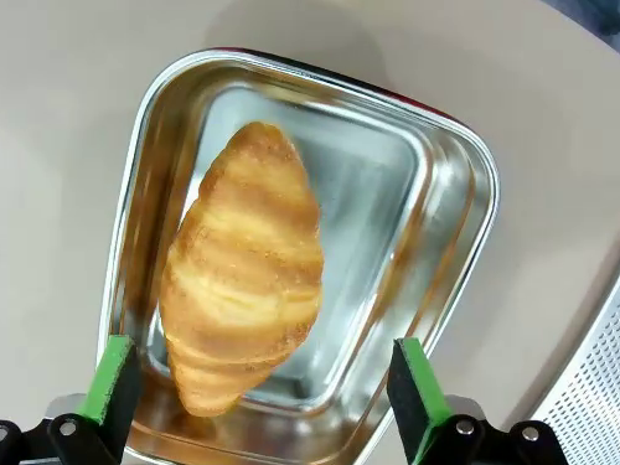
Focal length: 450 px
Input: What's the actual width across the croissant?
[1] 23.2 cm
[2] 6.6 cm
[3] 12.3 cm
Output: 2
